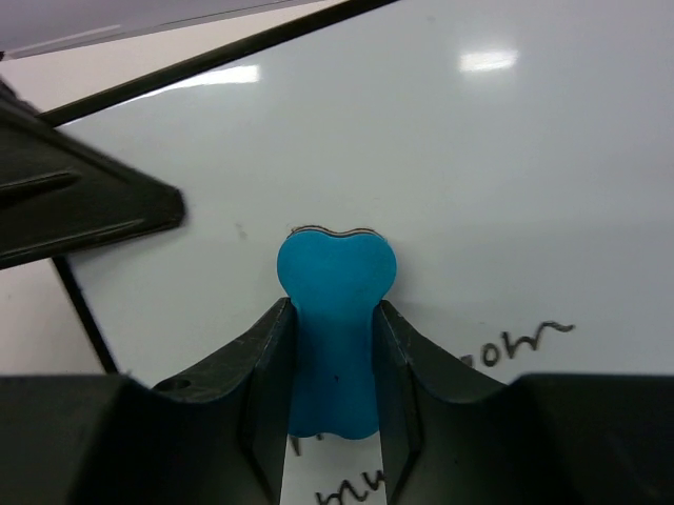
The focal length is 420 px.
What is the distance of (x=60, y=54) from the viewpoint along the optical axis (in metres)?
0.472

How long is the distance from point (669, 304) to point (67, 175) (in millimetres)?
223

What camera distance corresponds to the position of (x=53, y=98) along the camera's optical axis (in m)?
0.434

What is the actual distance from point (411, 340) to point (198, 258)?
94 mm

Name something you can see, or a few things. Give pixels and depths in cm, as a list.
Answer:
- blue bone-shaped eraser (335, 305): 13.4 cm
- whiteboard (474, 158): 14.7 cm

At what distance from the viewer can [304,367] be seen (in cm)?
13.6

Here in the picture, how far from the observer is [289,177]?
0.498 feet

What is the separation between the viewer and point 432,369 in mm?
83

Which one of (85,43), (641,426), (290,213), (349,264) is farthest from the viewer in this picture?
(85,43)

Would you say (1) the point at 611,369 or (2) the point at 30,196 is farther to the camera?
(1) the point at 611,369

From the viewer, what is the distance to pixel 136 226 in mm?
148

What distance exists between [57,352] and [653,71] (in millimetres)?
360

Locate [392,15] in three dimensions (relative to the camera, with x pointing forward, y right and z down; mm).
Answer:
(139, 19, -80)

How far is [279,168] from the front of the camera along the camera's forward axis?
0.496 feet

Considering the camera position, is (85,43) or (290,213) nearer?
(290,213)

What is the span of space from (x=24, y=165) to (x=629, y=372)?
0.237 metres

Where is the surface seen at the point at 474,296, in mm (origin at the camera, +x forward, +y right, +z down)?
(159, 54, 17)

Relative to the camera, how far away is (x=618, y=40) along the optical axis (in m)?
0.139
